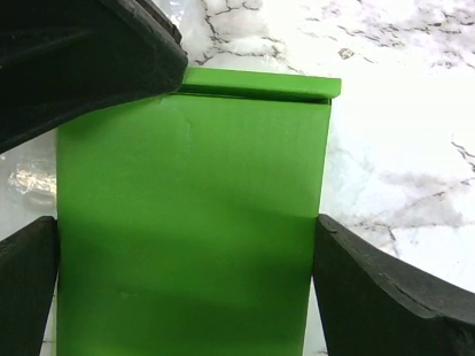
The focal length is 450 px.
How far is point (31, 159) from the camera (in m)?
0.156
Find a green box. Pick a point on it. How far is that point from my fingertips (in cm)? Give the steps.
Where the fingertips would meet: pixel (183, 228), depth ≈ 14.9 cm
Green box: pixel (189, 188), depth ≈ 13.5 cm
Forward = object depth - fingertip depth = 13.5 - 14.9 = -1.4 cm
Right of the fingertips ≈ 0.3 cm
Down from the fingertips ≈ -1.4 cm
Distance = √(forward² + right² + down²) = √((-1.4)² + 0.3² + (-1.4)²) = 2.0 cm
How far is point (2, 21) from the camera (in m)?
0.083
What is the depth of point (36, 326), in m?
0.125
